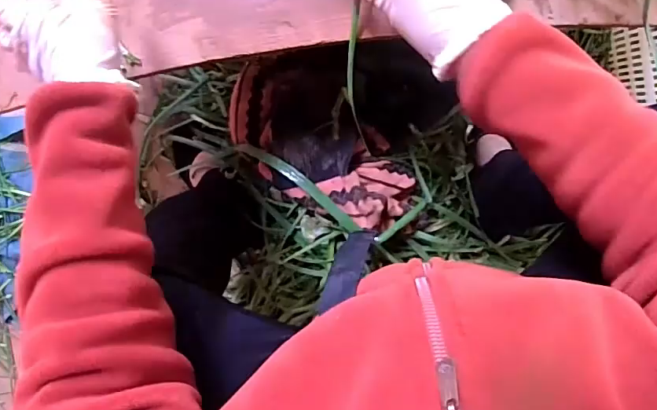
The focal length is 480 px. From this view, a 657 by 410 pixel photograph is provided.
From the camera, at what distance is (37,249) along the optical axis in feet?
0.825

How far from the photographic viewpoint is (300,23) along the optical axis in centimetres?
38.6

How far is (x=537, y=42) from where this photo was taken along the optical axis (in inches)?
10.21

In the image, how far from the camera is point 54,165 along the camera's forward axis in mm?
257

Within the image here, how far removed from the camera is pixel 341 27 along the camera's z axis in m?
0.388

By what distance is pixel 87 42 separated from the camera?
26.6 cm

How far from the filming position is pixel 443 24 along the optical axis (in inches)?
10.78
